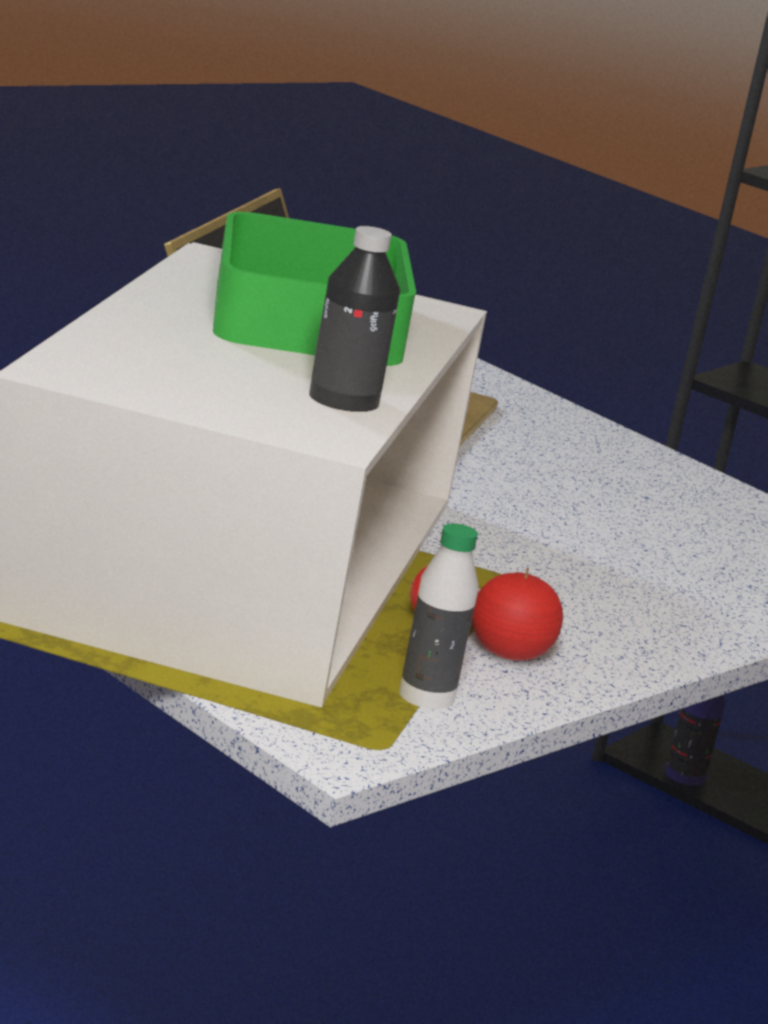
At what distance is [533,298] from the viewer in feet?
19.085

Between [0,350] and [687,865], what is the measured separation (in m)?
2.171

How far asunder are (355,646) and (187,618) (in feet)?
0.568

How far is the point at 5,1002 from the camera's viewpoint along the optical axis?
2.564 metres

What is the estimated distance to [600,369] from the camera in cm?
532.6

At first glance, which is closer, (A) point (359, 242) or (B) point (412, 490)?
(A) point (359, 242)

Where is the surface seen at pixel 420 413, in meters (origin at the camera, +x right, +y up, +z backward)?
(0.038, 0.102, -2.256)

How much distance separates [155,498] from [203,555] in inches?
2.41

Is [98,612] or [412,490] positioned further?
[412,490]

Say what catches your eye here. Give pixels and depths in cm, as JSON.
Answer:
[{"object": "bin", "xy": [290, 301], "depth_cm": 196.6}]

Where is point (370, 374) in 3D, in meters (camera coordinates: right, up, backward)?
(-0.011, 0.117, -1.852)

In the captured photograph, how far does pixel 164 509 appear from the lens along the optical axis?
1.791 meters

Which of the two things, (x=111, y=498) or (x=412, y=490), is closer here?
(x=111, y=498)

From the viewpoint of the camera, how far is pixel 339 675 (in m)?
1.871

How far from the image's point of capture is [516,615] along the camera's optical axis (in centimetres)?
192.7

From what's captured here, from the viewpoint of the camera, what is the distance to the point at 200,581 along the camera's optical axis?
1805mm

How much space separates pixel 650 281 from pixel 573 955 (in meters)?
3.586

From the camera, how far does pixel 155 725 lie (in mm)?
3256
